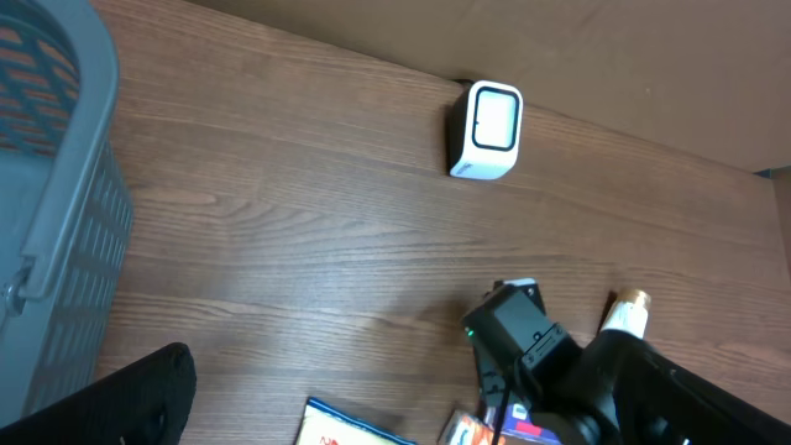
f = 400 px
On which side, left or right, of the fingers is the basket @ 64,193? Left.
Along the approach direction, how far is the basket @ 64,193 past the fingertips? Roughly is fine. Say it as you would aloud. Twelve centimetres.
